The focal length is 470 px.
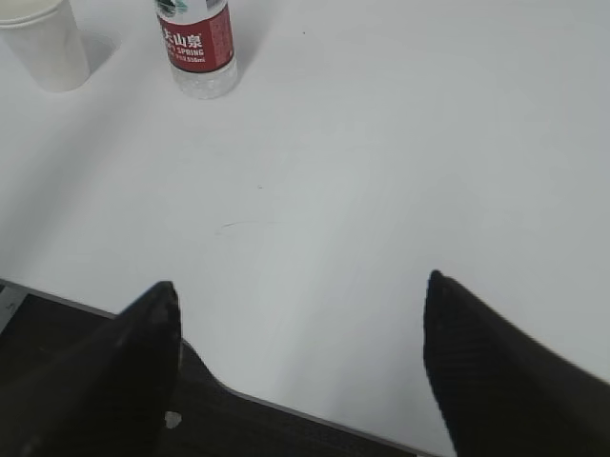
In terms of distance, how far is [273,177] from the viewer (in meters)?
0.407

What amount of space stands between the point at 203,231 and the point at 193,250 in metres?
0.018

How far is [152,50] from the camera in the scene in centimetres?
49.8

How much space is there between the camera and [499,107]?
18.12 inches

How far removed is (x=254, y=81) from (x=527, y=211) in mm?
284

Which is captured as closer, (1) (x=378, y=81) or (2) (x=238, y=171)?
(2) (x=238, y=171)

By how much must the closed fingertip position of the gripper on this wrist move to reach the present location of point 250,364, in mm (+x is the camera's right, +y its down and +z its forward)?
(-37, 78, 197)

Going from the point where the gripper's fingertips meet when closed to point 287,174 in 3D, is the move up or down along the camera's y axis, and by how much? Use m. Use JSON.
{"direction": "up", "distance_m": 0.057}

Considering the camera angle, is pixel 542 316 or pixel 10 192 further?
pixel 10 192

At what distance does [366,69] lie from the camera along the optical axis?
1.601 ft

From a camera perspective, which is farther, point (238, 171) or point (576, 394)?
point (238, 171)

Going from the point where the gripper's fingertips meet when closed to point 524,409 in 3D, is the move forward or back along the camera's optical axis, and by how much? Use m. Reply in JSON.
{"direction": "back", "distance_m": 0.049}

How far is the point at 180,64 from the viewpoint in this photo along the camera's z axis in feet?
1.262

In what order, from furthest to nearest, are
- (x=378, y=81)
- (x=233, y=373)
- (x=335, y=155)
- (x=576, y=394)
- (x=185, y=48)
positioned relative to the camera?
1. (x=378, y=81)
2. (x=335, y=155)
3. (x=185, y=48)
4. (x=233, y=373)
5. (x=576, y=394)

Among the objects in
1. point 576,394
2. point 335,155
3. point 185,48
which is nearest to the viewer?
point 576,394

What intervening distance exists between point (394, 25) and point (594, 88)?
0.714 feet

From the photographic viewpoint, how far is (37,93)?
46.0 centimetres

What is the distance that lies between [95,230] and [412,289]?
0.251 m

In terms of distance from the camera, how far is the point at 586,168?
0.418 meters

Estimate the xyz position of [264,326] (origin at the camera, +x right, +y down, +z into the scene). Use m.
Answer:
(-0.030, 0.082, 0.333)

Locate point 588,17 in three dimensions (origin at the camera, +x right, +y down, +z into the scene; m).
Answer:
(0.326, -0.225, 0.546)

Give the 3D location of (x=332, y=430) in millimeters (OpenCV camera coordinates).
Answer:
(17, 147, 315)

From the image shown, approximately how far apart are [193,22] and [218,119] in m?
0.105

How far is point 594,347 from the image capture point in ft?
1.076

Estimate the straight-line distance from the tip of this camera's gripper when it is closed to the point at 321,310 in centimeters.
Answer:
22.4

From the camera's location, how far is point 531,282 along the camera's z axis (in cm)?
35.5

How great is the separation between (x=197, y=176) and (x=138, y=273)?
0.323 ft
